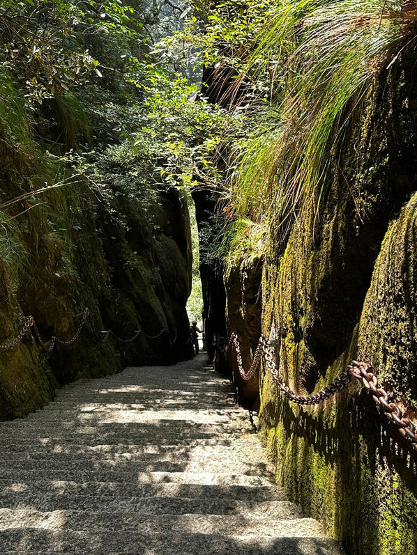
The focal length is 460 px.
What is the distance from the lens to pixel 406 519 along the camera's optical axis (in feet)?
5.43

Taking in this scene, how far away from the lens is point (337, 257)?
2.46 metres

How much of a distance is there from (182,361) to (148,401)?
12.2 metres

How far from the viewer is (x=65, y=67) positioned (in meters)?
4.75

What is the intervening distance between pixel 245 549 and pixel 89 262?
28.6 ft

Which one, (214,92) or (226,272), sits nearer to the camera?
(226,272)

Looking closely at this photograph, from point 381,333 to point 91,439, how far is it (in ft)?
10.7

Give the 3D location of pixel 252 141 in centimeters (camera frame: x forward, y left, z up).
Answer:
(382, -36, 113)

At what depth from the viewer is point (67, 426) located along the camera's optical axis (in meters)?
4.74

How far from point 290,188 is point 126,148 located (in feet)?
24.2

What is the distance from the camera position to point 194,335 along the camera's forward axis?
24251 mm

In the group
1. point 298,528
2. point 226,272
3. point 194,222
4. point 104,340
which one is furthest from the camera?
point 194,222

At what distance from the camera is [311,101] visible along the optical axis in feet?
9.04

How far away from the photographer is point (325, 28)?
2.63 meters

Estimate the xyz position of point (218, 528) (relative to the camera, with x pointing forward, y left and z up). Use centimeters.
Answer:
(256, -6, -138)

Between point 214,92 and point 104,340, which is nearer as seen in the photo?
point 104,340

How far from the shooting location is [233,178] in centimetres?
481

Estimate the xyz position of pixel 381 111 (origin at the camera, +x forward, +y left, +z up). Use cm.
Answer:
(210, -79, 77)

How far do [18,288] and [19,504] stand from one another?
12.6ft

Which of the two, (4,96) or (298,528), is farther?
(4,96)

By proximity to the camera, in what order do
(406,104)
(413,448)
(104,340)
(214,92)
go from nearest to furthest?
(413,448) → (406,104) → (104,340) → (214,92)

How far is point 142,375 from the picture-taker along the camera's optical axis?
10.7m

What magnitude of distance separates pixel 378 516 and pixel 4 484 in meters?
2.41
